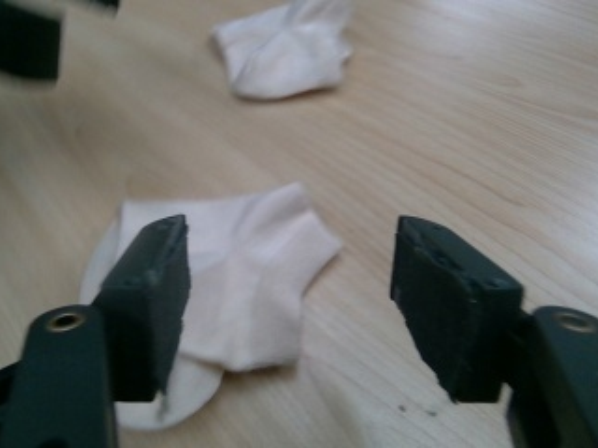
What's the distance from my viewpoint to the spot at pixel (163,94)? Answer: The camera is separated from the spot at pixel (163,94) by 25.6 cm.
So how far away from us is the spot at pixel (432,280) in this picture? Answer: The z-distance from the camera to the spot at pixel (432,280) is 8.2 cm.
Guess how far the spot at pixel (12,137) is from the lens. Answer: The z-distance from the camera to the spot at pixel (12,137) is 22.9 cm.
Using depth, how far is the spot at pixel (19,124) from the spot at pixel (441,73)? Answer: Taking depth into account, the spot at pixel (19,124) and the spot at pixel (441,73) are 27.0 cm apart.
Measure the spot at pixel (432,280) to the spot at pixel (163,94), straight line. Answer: Going straight from the spot at pixel (432,280) to the spot at pixel (163,94) covers 22.9 cm.
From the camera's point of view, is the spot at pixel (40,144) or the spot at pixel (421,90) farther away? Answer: Of the spot at pixel (421,90) and the spot at pixel (40,144), the more distant from the viewpoint is the spot at pixel (421,90).
